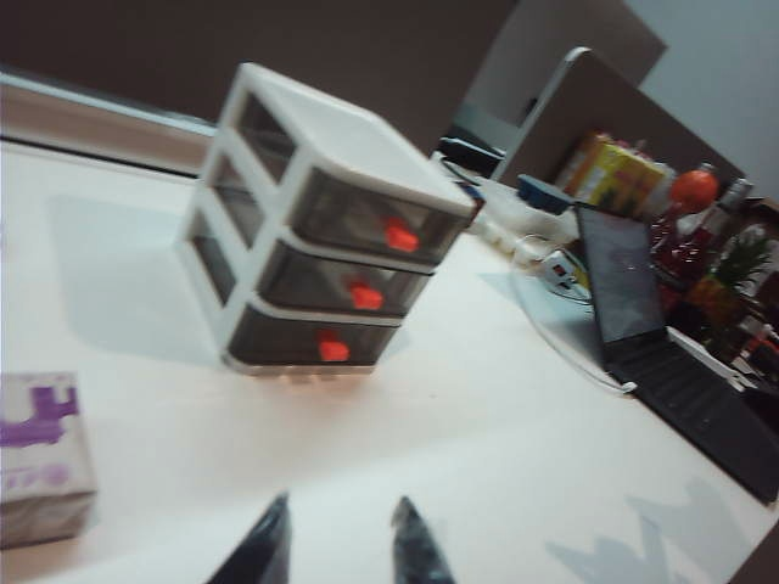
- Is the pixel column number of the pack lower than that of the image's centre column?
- yes
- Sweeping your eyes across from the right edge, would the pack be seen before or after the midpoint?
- after
